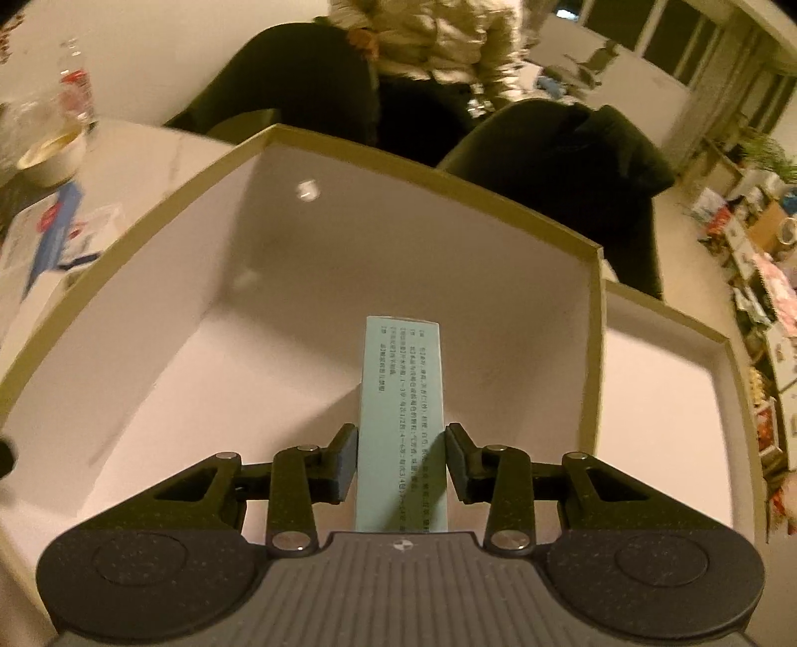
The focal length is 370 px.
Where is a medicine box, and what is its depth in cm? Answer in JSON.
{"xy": [402, 388], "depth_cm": 13.5}
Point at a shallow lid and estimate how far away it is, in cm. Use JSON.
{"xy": [662, 398], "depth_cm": 30.2}
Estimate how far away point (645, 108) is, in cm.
285.4
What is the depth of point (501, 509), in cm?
6.6
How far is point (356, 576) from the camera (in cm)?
4.8
